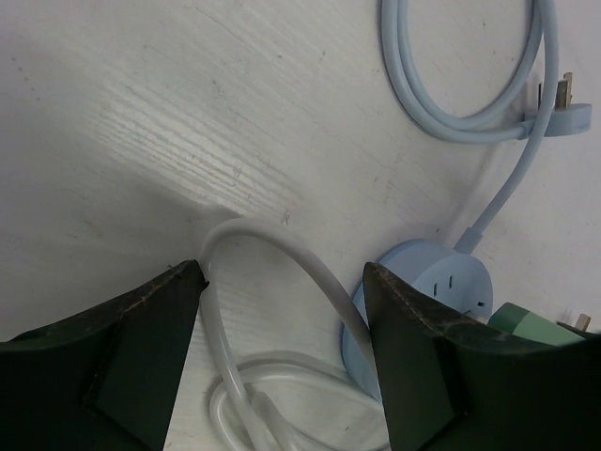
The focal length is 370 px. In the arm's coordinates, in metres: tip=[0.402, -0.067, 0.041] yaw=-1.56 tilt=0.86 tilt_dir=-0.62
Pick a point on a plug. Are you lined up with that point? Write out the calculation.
Plug: at (570, 117)
Going straight down, the gripper lands at: (254, 256)
Error right in the image: about 0.197 m
Error up in the image: about 0.065 m
Image right, in the arm's axes = (cos(yaw), sin(yaw)) = (cos(-1.56), sin(-1.56)) = (0.011, -1.000)
Image up, in the arm's axes = (-sin(yaw), cos(yaw)) = (1.000, 0.011)
Move = error right * image right + error up * image up = 0.197 * (0.011, -1.000) + 0.065 * (1.000, 0.011) = (0.067, -0.196) m
Goal = tip + move = (0.402, -0.067) + (0.067, -0.196) = (0.469, -0.263) m
Length of the move = sqrt(0.067^2 + (-0.196)^2) = 0.207 m
Lined up (within 0.02 m)? 0.207 >= 0.02, so no
